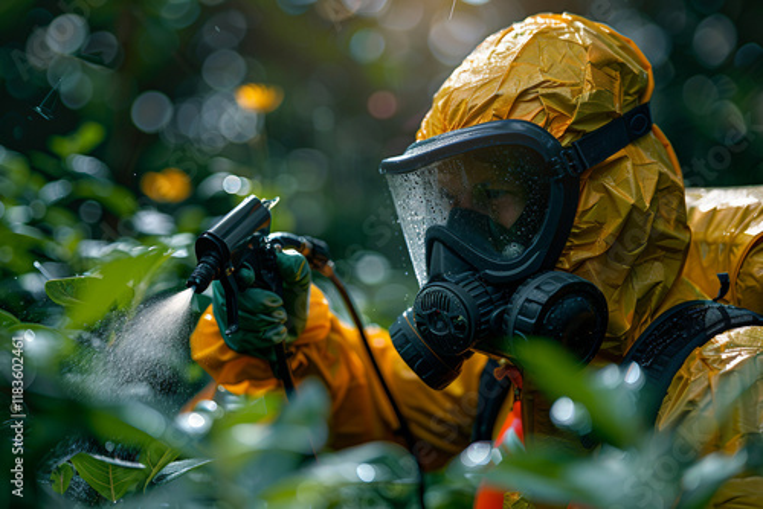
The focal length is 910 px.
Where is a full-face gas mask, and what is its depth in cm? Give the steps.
Pixel: (496, 241)
Opposite edges: (441, 387), (536, 125)
Size in pixels = √((536 − 441)² + (387 − 125)²) = 279 px
Real size ≈ 25.4 cm
Distance = focal length × real size ÷ size in pixels = 910 × 25.4 ÷ 279 = 82.8 cm
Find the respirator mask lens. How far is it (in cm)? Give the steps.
Pixel: (473, 206)
Opposite edges: (402, 226), (550, 182)
Size in pixels = √((550 − 402)² + (226 − 182)²) = 154 px
Real size ≈ 14.3 cm
Distance = focal length × real size ÷ size in pixels = 910 × 14.3 ÷ 154 = 84.5 cm
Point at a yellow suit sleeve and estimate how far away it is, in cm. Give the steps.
Pixel: (353, 383)
Opposite edges: (194, 334), (472, 419)
Size in pixels = √((472 − 194)² + (419 − 334)²) = 291 px
Real size ≈ 32.8 cm
Distance = focal length × real size ÷ size in pixels = 910 × 32.8 ÷ 291 = 102.6 cm
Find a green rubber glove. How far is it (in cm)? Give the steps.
Pixel: (266, 308)
Opposite edges: (229, 346), (309, 265)
Size in pixels = √((309 − 229)² + (346 − 265)²) = 114 px
Real size ≈ 11.6 cm
Distance = focal length × real size ÷ size in pixels = 910 × 11.6 ÷ 114 = 92.6 cm
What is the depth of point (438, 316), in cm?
83.5
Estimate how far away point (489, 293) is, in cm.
82.2
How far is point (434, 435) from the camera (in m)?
1.020
